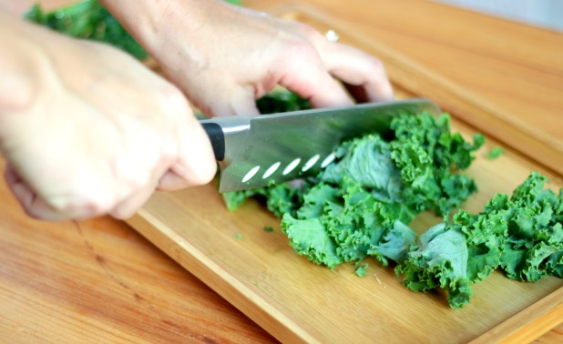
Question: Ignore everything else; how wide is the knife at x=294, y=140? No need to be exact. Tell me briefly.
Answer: Best guess: 45 millimeters.

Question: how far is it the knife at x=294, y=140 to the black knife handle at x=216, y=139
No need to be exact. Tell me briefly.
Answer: Approximately 74 millimeters.

